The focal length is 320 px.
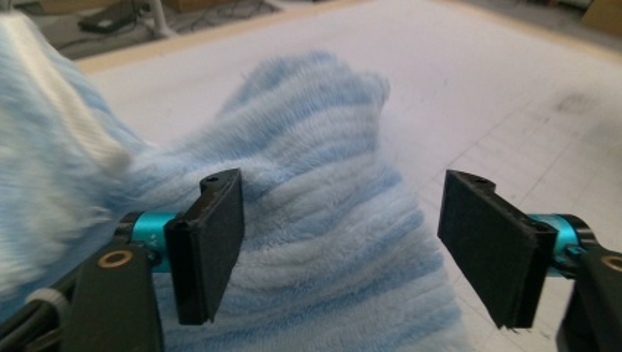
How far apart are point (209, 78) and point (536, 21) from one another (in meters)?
2.928

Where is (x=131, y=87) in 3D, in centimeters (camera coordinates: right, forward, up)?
(-14.9, 26.3, 7.4)

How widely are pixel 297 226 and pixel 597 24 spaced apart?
2993mm

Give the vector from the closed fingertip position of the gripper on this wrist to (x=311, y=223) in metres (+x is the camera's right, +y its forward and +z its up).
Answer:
(-0.009, 0.017, -0.012)

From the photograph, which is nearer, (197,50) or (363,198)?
(363,198)

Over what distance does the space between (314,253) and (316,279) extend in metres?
0.010

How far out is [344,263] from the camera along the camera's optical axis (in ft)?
0.372

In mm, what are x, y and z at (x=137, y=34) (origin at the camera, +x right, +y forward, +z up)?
(-962, 1747, 784)

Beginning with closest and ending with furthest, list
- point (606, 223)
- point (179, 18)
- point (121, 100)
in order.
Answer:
point (606, 223)
point (121, 100)
point (179, 18)

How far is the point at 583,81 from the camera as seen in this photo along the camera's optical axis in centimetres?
32.5

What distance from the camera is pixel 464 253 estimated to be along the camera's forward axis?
9.1 cm

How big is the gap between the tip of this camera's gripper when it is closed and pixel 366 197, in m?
0.023

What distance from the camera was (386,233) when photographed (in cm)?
12.0

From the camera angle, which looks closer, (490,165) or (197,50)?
(490,165)

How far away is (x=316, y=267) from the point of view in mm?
111

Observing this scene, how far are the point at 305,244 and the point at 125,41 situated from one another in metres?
1.981

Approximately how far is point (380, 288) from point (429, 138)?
0.148 m

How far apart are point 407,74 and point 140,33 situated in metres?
1.917

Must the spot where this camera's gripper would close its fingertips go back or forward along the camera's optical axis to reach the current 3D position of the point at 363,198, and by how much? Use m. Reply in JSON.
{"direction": "forward", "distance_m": 0.019}

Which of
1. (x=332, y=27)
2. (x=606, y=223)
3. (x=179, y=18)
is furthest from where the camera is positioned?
(x=179, y=18)

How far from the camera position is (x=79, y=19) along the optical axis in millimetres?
1824

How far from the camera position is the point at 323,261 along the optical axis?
11.3 centimetres

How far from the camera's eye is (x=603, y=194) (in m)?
0.210

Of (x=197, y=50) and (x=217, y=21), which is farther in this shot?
(x=217, y=21)

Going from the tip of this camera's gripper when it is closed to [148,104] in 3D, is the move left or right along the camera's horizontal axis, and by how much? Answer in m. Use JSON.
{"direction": "left", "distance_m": 0.136}

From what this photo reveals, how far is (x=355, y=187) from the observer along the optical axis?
13.9 centimetres

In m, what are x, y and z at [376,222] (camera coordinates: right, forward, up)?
(0.025, 0.121, -0.017)
